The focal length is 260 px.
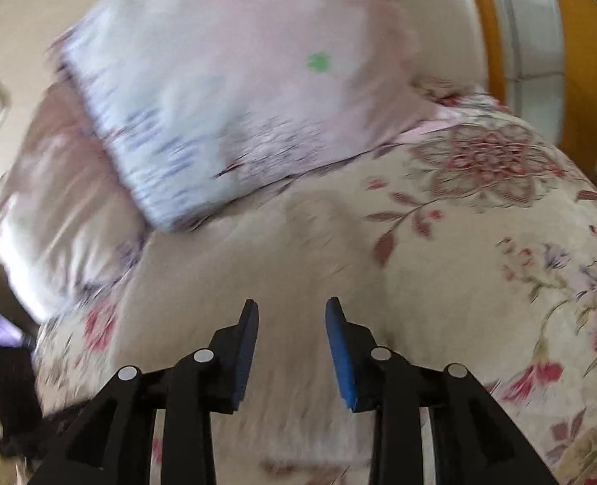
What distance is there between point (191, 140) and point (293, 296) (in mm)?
203

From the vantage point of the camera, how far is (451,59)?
313 mm

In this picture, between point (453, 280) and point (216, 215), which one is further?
point (216, 215)

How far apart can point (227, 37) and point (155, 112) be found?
0.384ft

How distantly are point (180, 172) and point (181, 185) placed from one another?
0.73 inches

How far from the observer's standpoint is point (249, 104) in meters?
0.24

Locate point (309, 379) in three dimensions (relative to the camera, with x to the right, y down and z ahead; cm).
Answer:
(0.8, 10.1, 17.2)

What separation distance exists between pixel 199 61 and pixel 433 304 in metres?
0.31

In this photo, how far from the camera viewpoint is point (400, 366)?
2.78 inches

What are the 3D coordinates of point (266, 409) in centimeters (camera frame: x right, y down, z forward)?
(-2.4, 12.7, 16.6)

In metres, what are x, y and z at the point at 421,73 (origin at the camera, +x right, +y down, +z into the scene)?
(0.200, -0.271, 0.318)

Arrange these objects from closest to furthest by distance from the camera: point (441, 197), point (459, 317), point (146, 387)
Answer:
point (146, 387) → point (459, 317) → point (441, 197)

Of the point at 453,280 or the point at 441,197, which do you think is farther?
the point at 441,197

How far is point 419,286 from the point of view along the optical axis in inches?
7.23

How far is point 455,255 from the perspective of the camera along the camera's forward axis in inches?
7.25

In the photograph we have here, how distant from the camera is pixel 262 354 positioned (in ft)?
0.65

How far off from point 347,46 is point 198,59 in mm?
153

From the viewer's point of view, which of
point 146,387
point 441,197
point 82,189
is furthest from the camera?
point 82,189

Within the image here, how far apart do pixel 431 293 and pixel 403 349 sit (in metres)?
0.05

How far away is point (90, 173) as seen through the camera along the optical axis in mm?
281

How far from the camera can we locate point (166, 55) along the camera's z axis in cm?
19.5

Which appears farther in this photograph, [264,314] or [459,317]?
[264,314]

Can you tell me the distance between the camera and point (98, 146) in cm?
27.8
